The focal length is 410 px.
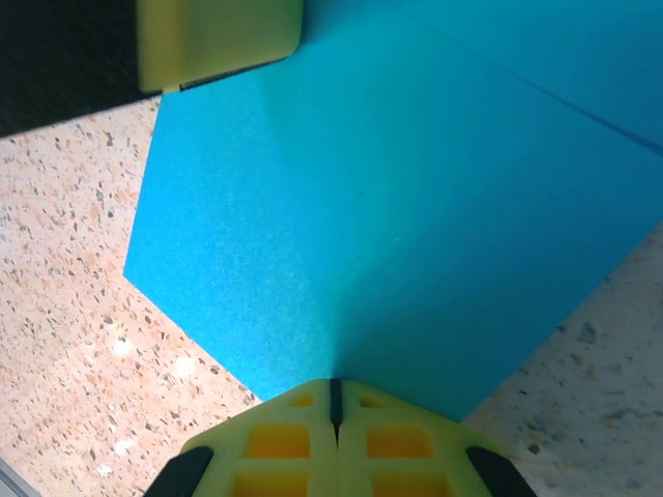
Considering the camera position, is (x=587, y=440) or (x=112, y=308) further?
(x=112, y=308)

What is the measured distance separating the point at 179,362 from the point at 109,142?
0.213ft

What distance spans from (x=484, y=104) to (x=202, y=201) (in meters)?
0.066

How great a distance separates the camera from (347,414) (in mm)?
72

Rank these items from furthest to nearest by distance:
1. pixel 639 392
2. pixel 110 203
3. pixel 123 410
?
pixel 123 410 > pixel 110 203 > pixel 639 392

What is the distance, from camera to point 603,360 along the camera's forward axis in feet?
0.218

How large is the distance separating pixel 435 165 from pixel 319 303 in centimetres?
3.9

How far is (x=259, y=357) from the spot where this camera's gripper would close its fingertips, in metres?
0.024

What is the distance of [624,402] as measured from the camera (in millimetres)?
67

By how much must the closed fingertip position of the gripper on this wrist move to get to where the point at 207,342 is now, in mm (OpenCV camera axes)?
(-36, -10, 18)

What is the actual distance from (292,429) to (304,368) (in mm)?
27

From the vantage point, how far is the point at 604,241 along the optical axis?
60 millimetres

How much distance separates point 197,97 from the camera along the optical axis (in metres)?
0.089

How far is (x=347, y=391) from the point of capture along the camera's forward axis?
0.082 meters

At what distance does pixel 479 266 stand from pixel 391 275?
0.016 meters

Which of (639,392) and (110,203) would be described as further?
(110,203)

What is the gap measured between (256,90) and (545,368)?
0.076 meters

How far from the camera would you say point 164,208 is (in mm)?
105

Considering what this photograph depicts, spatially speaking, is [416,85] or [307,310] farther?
[307,310]

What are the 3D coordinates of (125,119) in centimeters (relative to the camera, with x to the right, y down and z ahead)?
(-5.3, -3.4, 10.2)

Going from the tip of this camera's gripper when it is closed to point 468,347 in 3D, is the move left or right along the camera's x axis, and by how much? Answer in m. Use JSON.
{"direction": "right", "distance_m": 0.023}

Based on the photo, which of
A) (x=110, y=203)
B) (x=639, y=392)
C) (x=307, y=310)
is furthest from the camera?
(x=110, y=203)

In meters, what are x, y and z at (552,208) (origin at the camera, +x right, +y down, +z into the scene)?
(0.034, -0.007, 0.062)

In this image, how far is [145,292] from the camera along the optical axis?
11.8 cm

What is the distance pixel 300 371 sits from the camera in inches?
3.80

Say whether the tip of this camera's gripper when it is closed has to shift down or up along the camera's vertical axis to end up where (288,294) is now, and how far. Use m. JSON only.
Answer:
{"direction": "up", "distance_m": 0.025}

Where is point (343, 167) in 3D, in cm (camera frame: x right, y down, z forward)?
(0.2, -1.6, 7.6)
